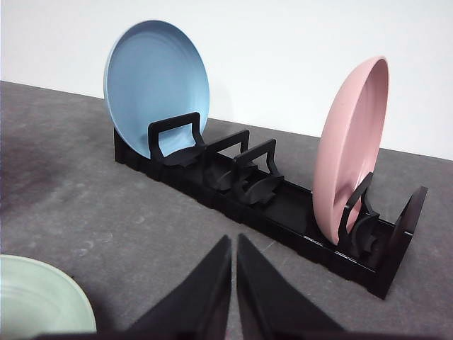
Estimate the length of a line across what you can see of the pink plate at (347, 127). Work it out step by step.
Physical size ≈ 17.2 cm
Edges: (325, 235), (372, 58)
Apparent size = √((372 − 325)² + (235 − 58)²) = 183 px
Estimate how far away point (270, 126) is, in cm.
73.8
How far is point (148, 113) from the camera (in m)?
0.49
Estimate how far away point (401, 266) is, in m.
0.36
